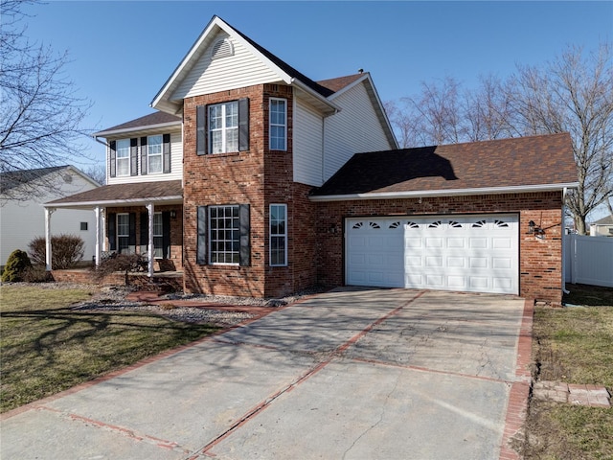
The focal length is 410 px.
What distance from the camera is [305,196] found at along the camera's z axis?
12758 mm

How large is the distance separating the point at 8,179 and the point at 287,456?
1081cm

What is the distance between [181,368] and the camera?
234 inches

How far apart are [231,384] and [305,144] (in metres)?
8.77

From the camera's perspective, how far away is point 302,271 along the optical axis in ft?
40.9

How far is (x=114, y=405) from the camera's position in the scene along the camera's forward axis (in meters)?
4.70

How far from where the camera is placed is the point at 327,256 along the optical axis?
13.3 meters

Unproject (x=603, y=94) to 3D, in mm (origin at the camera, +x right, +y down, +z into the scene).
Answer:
(14598, -6652, 19938)

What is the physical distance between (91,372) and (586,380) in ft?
21.8

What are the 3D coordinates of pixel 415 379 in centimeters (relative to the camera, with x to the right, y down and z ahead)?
(144, 197, 537)

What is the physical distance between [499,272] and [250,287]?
6907 mm

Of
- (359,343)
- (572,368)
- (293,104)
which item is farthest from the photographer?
(293,104)

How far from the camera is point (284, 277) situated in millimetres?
11758

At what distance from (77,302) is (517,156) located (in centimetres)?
1360

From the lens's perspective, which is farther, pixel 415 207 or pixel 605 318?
pixel 415 207

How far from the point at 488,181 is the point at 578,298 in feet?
13.7

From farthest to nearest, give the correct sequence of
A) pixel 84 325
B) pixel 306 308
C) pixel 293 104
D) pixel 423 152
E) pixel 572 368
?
pixel 423 152 → pixel 293 104 → pixel 306 308 → pixel 84 325 → pixel 572 368

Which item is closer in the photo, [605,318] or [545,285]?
[605,318]

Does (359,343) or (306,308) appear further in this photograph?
(306,308)

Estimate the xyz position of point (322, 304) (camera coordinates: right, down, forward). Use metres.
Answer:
(0.41, 1.90, 10.42)

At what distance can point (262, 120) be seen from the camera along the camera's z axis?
453 inches

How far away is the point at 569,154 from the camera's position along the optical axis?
37.9 ft

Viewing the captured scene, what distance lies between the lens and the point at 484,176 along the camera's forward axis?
1164cm
